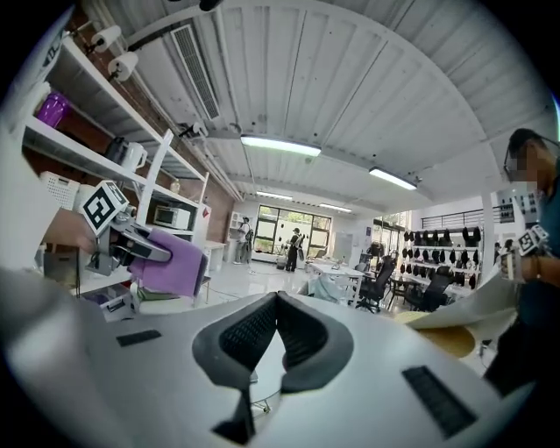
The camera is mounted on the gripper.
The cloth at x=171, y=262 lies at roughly 21cm from the camera.
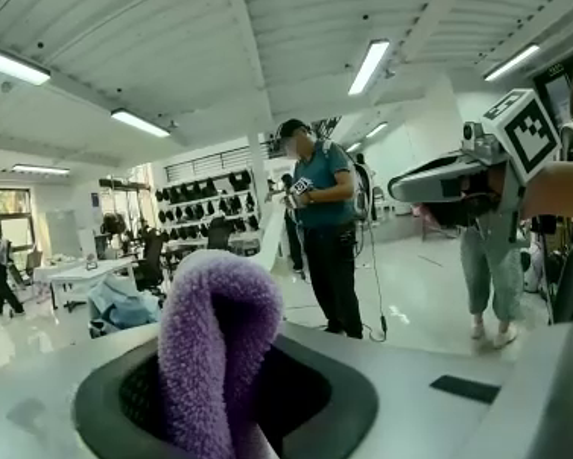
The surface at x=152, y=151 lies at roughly 419cm from the camera.
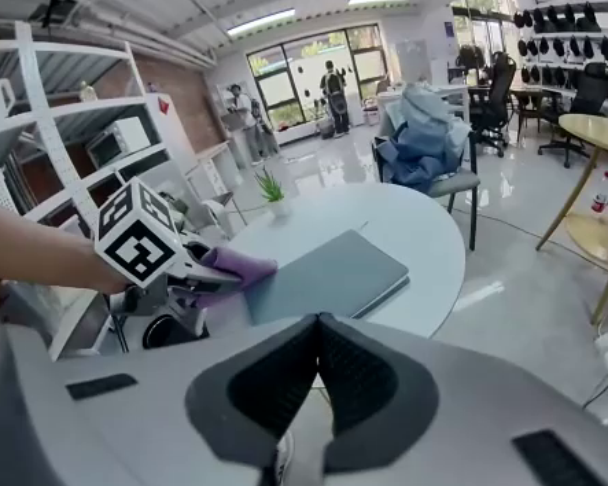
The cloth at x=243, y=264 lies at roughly 31cm from the camera.
